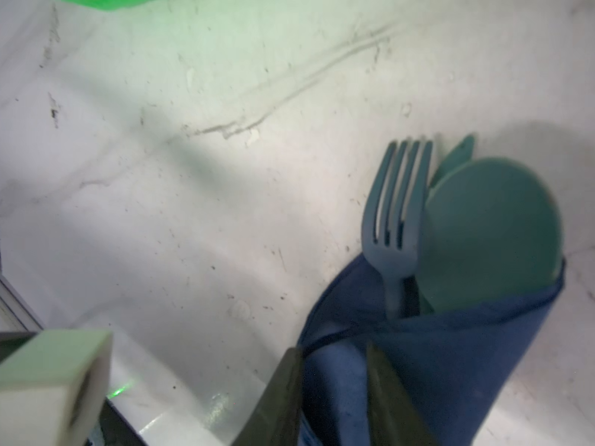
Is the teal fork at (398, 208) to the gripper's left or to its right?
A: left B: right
B
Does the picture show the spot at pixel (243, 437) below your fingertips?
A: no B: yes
B
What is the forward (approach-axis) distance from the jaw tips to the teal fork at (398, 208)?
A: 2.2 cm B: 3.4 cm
A
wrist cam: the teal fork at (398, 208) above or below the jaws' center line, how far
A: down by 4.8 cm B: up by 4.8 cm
B
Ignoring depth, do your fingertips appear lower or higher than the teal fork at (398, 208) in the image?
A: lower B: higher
A
